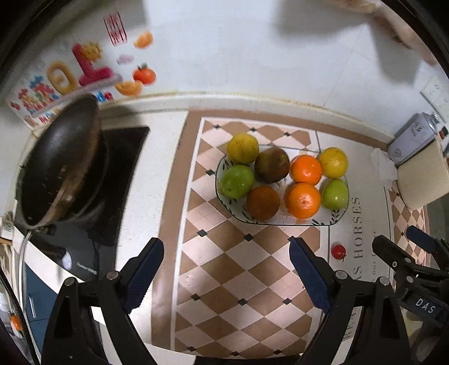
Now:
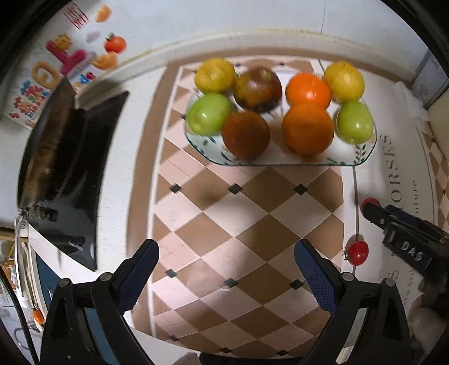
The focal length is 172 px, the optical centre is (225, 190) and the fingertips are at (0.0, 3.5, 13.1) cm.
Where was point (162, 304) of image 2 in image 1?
[184, 321]
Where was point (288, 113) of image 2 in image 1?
[291, 187]
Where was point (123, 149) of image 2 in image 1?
[147, 188]
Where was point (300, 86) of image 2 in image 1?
[303, 167]
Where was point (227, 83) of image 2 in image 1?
[253, 159]
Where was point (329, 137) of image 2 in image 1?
[317, 208]
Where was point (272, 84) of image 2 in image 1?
[285, 166]
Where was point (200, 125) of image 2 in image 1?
[232, 191]
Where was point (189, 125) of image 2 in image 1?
[220, 188]
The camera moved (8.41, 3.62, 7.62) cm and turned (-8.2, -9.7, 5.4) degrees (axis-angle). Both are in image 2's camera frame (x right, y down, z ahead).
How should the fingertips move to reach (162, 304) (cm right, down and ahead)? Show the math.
In image 1: (184, 321)
Lens distortion: too large to triangulate
Depth by eye: about 20.1 cm
Right of the camera: about -9.4 cm
Down from the camera: about 16.7 cm
Offset = (right, down, depth) - fingertips = (-9.4, 16.7, 20.1) - (0.0, 3.5, 13.1) = (-9.4, 13.2, 7.0) cm
Between the fingers? no
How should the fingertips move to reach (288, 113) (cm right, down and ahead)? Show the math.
In image 1: (291, 187)
Lens distortion: too large to triangulate
Depth by eye: about 16.8 cm
Right of the camera: about 6.9 cm
Down from the camera: about -8.6 cm
Offset = (right, down, depth) - fingertips = (6.9, -8.6, 16.8) - (0.0, 3.5, 13.1) = (6.9, -12.1, 3.7) cm
Between the fingers? no
